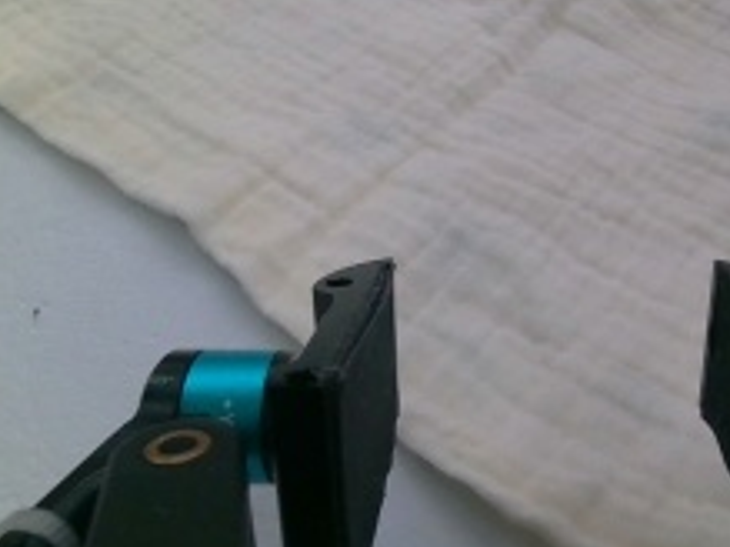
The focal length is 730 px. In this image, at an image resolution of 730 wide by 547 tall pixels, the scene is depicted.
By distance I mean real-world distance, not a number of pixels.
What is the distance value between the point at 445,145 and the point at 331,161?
3.0 cm

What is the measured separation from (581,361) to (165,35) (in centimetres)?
16.3

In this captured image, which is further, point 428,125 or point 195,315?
point 428,125

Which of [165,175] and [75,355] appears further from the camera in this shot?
[165,175]

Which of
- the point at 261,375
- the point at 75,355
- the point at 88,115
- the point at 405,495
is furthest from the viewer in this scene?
the point at 88,115

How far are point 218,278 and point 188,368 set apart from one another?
0.289ft

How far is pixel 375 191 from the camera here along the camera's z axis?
0.18 meters

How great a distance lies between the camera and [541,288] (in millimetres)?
162

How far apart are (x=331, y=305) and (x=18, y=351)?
0.10 m

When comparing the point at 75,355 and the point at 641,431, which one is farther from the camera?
the point at 75,355

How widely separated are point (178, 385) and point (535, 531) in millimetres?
77

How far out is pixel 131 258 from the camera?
0.581 feet

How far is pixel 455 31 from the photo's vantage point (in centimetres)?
22.6

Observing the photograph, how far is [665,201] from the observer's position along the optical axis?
0.576 feet

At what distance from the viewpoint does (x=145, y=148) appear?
20.1 cm

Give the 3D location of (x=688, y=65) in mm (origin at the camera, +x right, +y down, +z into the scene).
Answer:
(99, -64, 210)

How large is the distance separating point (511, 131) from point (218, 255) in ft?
0.27

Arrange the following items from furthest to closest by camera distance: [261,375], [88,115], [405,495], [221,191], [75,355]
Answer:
1. [88,115]
2. [221,191]
3. [75,355]
4. [405,495]
5. [261,375]

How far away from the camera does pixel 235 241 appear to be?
17.7 cm

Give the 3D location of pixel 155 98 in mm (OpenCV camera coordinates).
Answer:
(-57, -49, 214)

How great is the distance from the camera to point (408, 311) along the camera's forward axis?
161 mm

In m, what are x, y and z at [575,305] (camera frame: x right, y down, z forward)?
(0.047, 0.007, 0.158)

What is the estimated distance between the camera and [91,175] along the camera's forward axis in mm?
196
